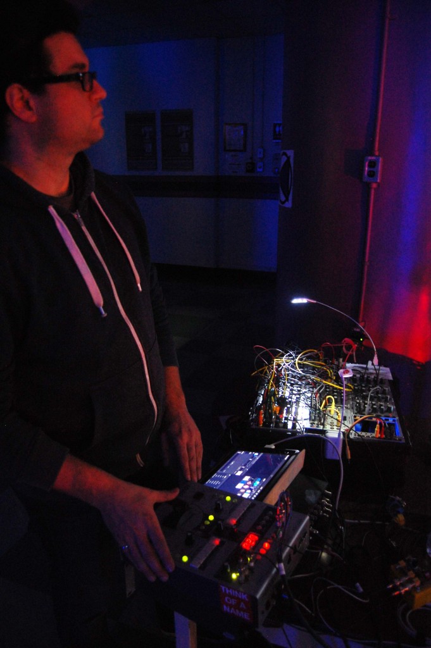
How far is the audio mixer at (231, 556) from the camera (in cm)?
85.2
